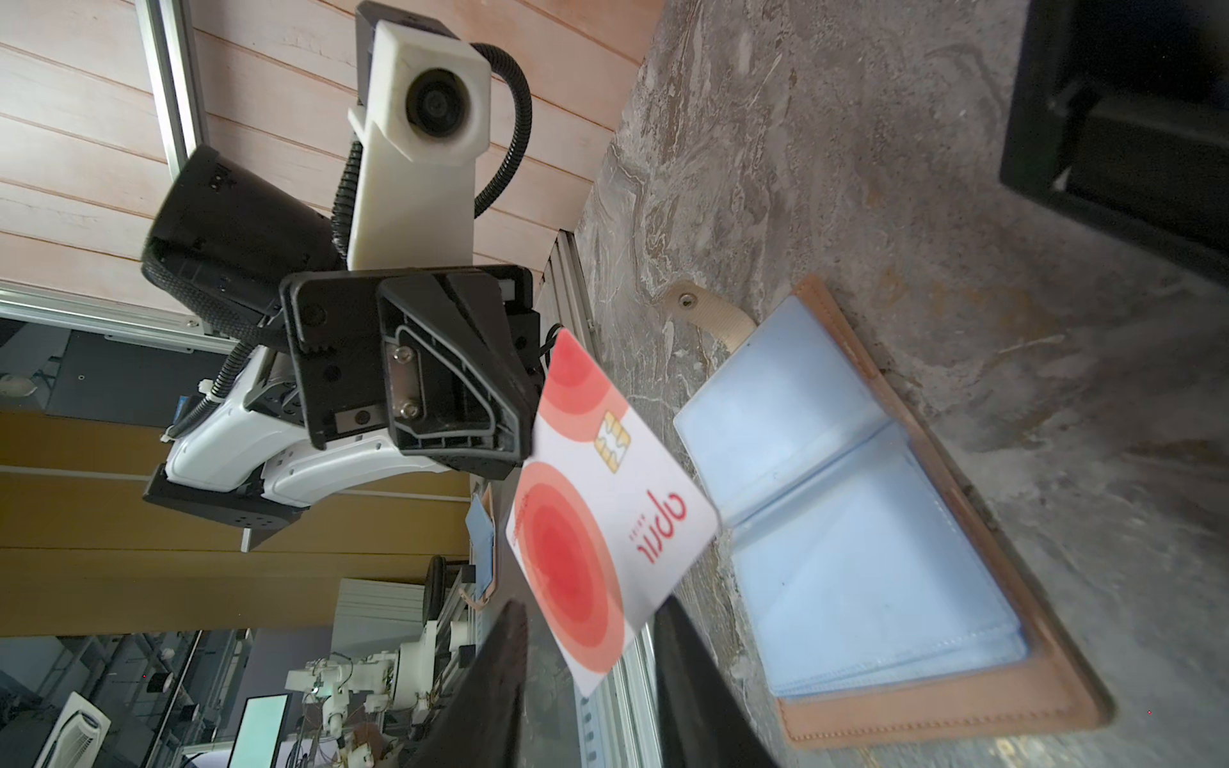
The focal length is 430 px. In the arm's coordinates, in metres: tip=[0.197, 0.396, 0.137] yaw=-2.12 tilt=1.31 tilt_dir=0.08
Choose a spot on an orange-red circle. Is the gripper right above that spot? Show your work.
Orange-red circle: at (570, 566)
Where the gripper would land: (605, 623)
Gap right in the image ≈ -0.008 m
Gap up in the image ≈ 0.011 m
Image right, in the arm's axes = (cos(yaw), sin(yaw)) = (cos(-2.12), sin(-2.12)) = (-0.522, -0.853)
Image up, in the arm's axes = (-sin(yaw), cos(yaw)) = (0.853, -0.522)
Move = gap right × image right + gap up × image up = -0.008 × (-0.522, -0.853) + 0.011 × (0.853, -0.522) = (0.014, 0.001) m
Goal = tip + move = (0.197, 0.396) + (0.014, 0.001) = (0.211, 0.397) m
Length of the move = √(0.014² + 0.001²) = 0.014 m
Lined up (within 0.02 m)? 0.014 < 0.02, so yes
